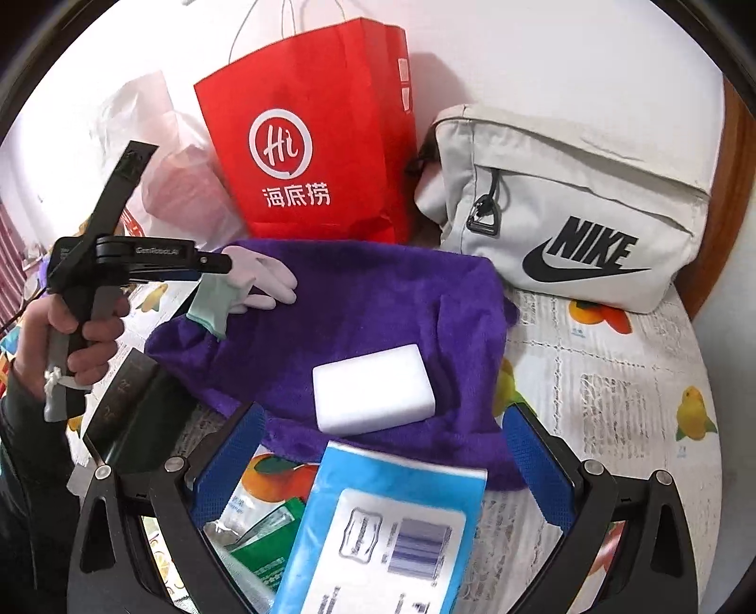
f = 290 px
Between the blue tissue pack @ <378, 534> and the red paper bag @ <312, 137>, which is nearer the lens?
The blue tissue pack, by the look of it.
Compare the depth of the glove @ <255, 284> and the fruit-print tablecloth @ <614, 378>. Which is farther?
The glove is more distant.
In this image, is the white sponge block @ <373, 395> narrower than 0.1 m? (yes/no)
yes
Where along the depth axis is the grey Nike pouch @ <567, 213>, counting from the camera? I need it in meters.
Looks like 0.208 m.
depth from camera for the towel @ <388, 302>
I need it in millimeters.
290 mm from the camera.
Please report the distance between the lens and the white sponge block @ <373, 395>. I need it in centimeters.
Approximately 18.9 cm.
